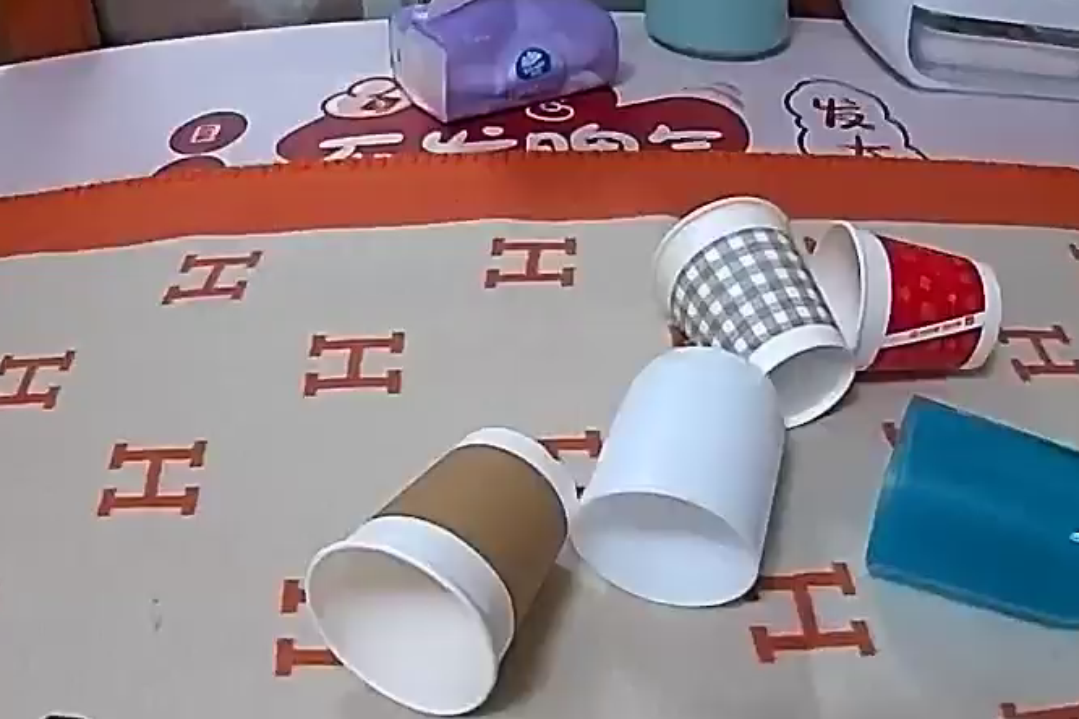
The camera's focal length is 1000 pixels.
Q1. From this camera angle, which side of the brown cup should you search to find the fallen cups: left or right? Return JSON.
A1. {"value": "right"}

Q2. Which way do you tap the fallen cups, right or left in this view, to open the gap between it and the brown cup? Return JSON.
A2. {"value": "right"}

